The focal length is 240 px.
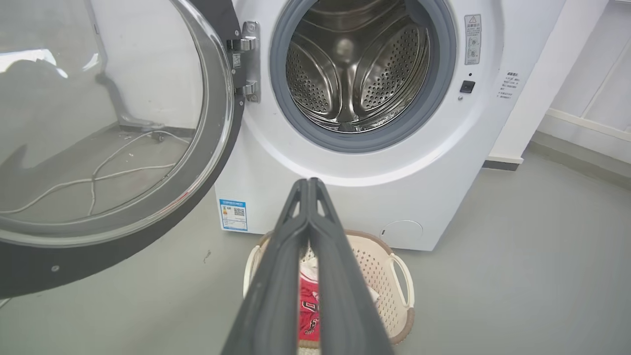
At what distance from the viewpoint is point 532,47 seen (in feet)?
1.30

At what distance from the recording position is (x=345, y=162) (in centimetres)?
56.0

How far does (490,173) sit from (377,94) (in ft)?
2.50

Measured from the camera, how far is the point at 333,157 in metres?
0.55

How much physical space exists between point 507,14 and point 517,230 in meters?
0.78

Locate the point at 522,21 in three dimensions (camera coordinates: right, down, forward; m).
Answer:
(0.341, -0.244, 0.377)

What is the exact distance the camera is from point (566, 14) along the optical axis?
0.83 m

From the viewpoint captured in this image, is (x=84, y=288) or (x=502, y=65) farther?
(x=84, y=288)

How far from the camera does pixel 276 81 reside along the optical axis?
47.5 cm

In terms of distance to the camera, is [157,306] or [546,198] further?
[546,198]

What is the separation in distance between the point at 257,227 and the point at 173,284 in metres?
0.24

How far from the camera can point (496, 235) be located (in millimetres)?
811

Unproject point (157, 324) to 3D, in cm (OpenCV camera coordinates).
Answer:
(-33.3, 32.8, 50.2)

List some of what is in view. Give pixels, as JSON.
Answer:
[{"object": "pale cable", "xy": [95, 179]}]

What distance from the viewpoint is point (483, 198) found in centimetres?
98.4

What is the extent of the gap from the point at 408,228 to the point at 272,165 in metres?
0.39

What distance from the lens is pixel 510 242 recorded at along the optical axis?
789mm

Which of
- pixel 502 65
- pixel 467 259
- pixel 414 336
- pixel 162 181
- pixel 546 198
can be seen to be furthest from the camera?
pixel 546 198
